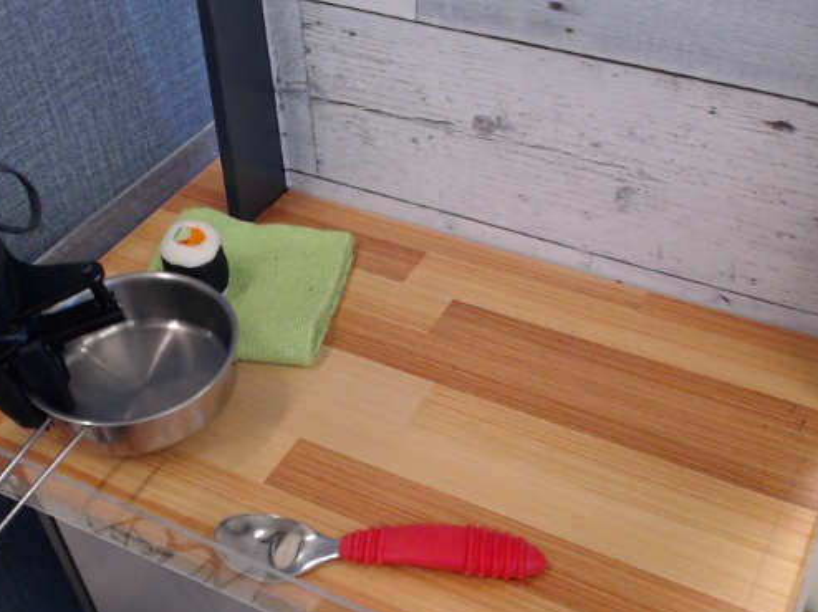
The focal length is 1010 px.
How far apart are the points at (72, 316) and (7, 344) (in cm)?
2.9
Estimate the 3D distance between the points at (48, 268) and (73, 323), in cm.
2.5
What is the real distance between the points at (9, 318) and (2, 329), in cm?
0.6
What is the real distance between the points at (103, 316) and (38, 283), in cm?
3.0
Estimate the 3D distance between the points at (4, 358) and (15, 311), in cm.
3.1
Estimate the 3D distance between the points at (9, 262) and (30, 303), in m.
0.029
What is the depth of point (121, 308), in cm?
44.1
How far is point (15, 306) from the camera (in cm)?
41.4
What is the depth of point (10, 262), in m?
0.435
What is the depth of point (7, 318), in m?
0.412
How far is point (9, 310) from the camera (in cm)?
41.0
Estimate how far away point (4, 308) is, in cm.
40.8
